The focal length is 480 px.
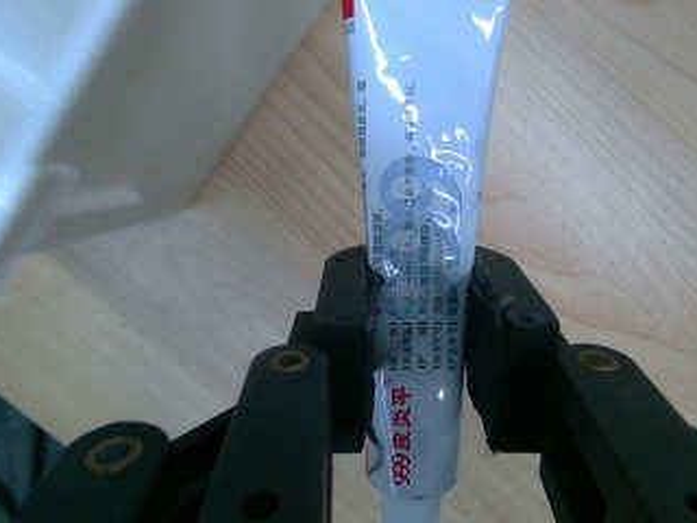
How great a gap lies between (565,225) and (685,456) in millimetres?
168

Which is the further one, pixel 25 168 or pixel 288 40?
pixel 288 40

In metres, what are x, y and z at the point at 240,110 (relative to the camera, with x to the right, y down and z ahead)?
(-0.044, -0.062, 0.197)

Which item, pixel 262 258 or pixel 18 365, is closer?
pixel 262 258

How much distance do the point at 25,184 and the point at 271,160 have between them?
119mm

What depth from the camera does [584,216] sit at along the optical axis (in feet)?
0.66

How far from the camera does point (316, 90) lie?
0.669 ft

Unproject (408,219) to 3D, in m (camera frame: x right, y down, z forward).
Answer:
(0.011, -0.008, 0.083)

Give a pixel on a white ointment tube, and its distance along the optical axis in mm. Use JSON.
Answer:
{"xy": [419, 197], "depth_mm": 82}

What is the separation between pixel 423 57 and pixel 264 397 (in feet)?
0.18

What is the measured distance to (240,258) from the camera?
22.4 cm

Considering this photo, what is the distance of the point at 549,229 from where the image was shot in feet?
0.67

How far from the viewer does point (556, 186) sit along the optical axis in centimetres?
20.0

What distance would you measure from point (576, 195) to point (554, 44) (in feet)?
0.21

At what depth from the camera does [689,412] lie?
0.701 feet

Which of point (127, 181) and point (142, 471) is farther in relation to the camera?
point (127, 181)

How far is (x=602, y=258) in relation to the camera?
204 millimetres

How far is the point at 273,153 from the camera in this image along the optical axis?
0.696 feet
